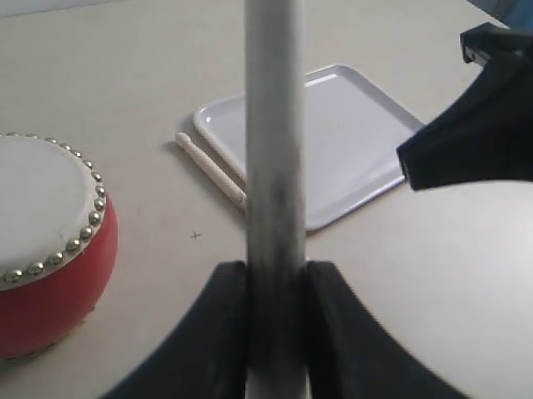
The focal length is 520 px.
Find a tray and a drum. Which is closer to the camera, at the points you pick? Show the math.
Tray: at (355, 125), depth ≈ 62.5 cm
Drum: at (23, 221), depth ≈ 31.3 cm
Depths: 31.3 < 62.5
Closer: drum
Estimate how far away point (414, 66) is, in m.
0.757
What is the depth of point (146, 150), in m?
0.528
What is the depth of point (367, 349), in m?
0.080
